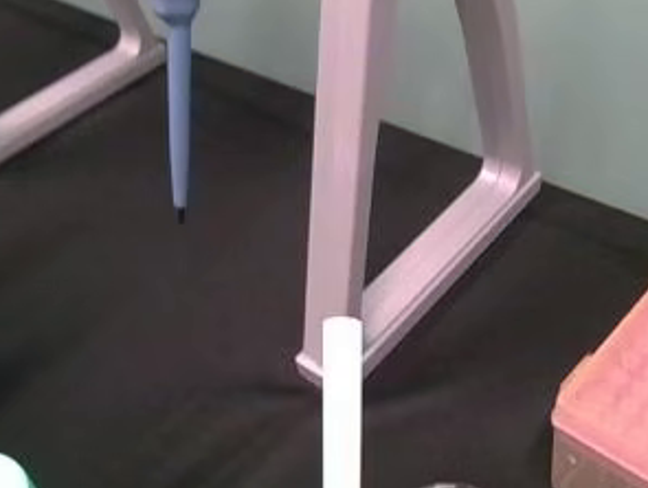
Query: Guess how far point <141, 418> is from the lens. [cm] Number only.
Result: 37.3
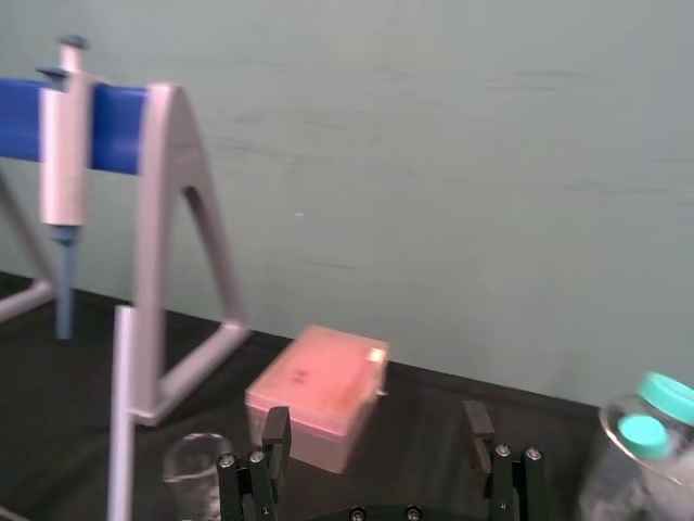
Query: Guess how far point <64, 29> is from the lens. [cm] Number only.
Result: 74.3
